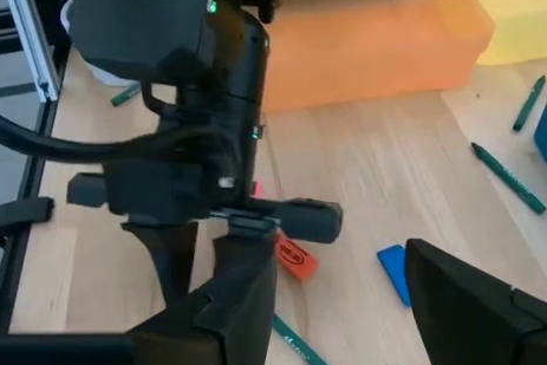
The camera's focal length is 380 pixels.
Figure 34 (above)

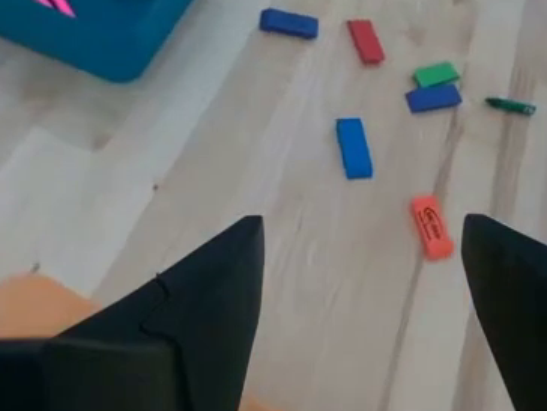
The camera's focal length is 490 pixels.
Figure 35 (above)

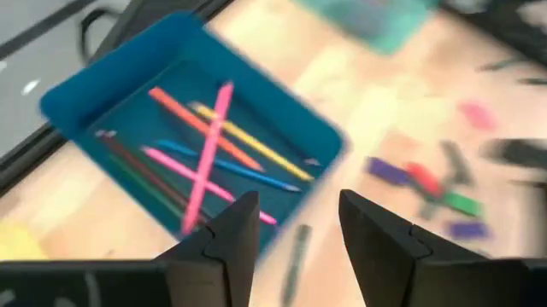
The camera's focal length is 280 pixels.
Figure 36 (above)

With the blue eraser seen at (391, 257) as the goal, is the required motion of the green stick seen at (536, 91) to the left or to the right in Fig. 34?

left

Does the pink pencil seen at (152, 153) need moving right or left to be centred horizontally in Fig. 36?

right

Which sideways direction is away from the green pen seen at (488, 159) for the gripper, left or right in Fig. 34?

left

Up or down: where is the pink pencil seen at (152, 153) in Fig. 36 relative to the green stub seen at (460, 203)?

up

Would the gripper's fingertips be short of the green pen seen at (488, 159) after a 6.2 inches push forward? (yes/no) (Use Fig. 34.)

yes

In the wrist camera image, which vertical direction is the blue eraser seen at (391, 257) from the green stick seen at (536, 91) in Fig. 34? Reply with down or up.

down

